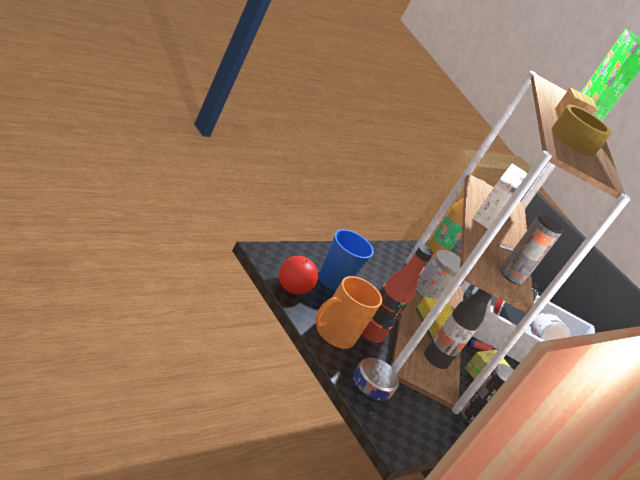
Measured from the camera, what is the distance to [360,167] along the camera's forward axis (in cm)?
411.5

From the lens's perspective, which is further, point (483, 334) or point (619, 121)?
point (619, 121)

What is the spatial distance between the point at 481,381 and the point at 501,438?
24.2 cm

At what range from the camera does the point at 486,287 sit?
1.472m

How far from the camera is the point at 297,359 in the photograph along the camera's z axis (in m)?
2.706

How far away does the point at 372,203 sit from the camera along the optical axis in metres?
3.859

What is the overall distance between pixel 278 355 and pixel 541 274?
36.22 inches

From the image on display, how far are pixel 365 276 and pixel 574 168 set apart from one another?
0.643m

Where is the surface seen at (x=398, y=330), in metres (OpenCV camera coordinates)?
(0.167, 0.193, 1.730)

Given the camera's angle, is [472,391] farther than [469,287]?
No

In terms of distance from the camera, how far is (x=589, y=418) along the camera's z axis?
5.005 feet

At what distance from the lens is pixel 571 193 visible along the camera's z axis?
16.035 ft

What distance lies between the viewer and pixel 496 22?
5705mm

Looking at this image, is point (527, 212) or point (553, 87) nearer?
point (553, 87)

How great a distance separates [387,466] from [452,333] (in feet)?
1.132

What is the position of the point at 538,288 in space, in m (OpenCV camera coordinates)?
(0.597, 0.132, 2.217)

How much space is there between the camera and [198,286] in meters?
2.773
